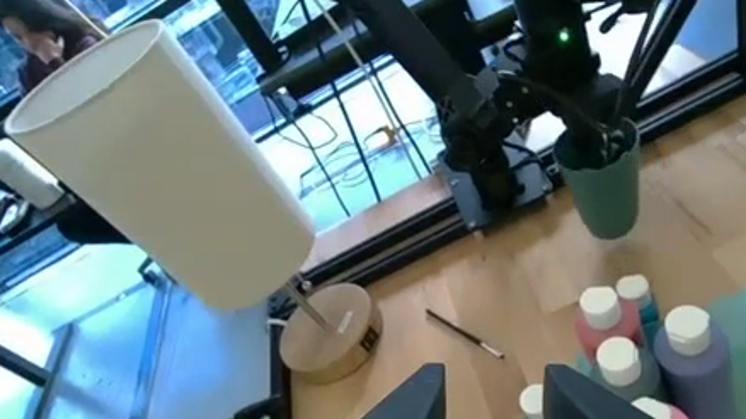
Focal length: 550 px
> Which edge of the image, left or right, is the gripper closer to than the white lamp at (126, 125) is?
right
> Is a leftward sweep from the image centre the one that risks meeting the white lamp?
yes
